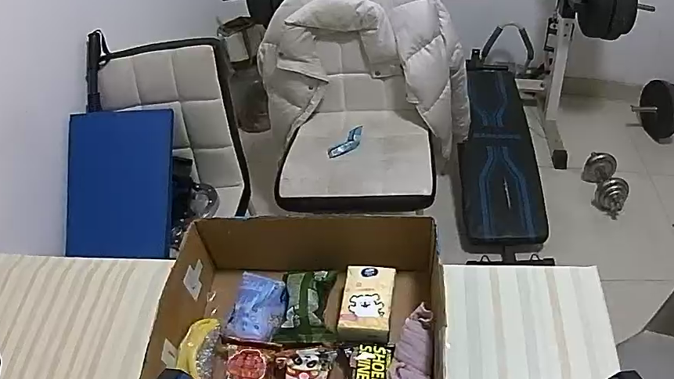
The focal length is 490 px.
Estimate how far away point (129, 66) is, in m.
1.00
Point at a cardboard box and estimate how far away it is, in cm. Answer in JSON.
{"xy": [183, 284], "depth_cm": 56.3}
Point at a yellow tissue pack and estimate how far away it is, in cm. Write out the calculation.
Position in the image: (366, 304)
Endpoints: (341, 300), (391, 305)
Size in pixels = sqrt((391 - 341)^2 + (305 - 300)^2) = 50 px
Real size ≈ 6.0 cm
Distance = focal length * real size / size in pixels = 490 * 6.0 / 50 = 58.8 cm
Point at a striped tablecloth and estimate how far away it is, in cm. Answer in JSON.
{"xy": [503, 330], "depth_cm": 60.1}
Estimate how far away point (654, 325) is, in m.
0.90
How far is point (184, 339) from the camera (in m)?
0.53
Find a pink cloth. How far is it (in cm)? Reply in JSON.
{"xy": [414, 355], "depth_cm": 52.3}
